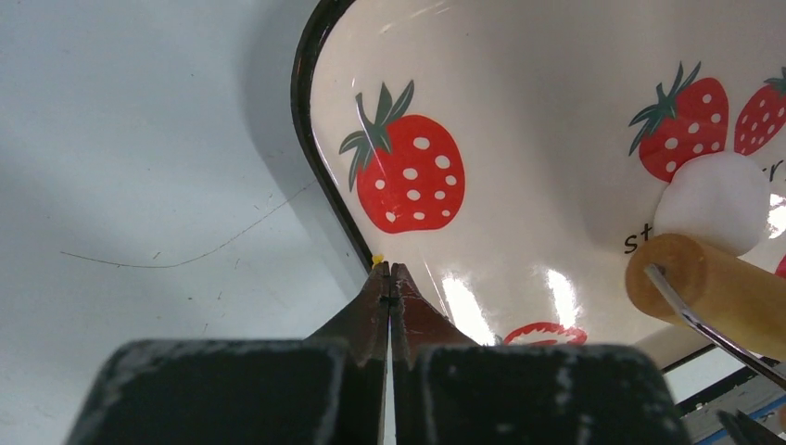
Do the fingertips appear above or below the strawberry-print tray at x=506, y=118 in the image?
Below
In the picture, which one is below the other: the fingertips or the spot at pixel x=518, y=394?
The spot at pixel x=518, y=394
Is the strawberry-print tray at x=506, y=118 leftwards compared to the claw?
No
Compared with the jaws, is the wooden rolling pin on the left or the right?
Right
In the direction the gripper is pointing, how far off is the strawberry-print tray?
Approx. 47 millimeters
